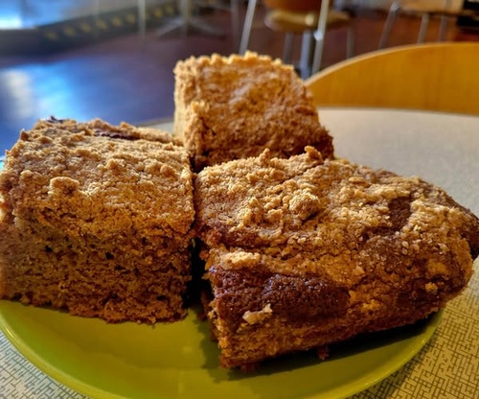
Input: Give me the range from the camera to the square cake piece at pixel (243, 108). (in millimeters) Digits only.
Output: 368
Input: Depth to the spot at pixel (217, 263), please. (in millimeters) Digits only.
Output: 308
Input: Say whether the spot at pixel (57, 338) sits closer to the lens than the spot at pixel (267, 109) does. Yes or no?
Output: Yes.
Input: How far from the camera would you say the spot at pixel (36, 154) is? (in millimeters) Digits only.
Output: 325
